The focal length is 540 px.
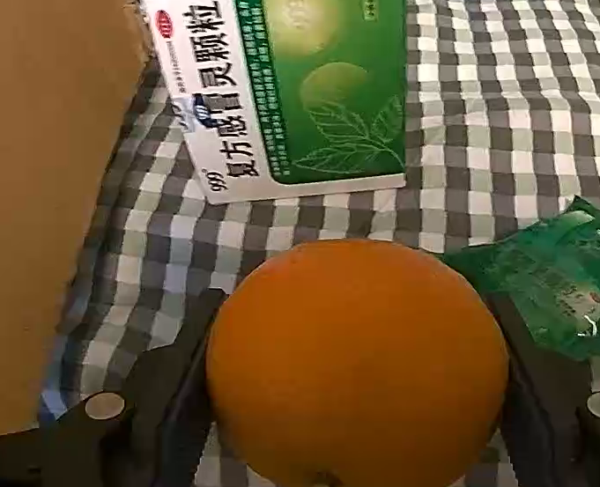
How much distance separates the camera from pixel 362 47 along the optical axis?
0.500 feet

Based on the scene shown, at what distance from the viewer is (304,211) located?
202mm

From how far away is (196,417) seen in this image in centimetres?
9.0

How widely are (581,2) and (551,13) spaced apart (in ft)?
0.090

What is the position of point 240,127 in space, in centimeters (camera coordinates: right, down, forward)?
(-2.0, -3.8, 17.4)

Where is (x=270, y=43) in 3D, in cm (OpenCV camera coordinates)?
(-0.9, -5.8, 15.0)

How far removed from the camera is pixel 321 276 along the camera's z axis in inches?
3.51

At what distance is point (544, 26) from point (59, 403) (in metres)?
0.281

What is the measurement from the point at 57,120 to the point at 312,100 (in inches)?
3.20

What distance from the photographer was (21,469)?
70 millimetres

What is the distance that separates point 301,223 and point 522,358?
12.1 cm

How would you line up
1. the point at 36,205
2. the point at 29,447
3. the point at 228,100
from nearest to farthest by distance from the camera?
the point at 29,447 → the point at 36,205 → the point at 228,100

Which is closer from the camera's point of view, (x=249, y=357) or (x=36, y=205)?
(x=249, y=357)

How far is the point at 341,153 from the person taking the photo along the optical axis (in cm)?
18.6

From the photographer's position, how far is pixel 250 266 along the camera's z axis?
0.637 ft

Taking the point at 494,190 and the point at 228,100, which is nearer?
the point at 228,100

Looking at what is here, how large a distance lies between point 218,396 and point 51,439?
0.099 ft

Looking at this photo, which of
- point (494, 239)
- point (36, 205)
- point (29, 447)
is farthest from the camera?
point (494, 239)

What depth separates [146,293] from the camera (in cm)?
19.3

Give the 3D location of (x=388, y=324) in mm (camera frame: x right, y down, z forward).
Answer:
(14, 13, 84)

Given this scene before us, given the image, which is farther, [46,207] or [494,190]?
[494,190]

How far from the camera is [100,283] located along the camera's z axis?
19.6cm

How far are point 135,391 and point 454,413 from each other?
2.05 inches
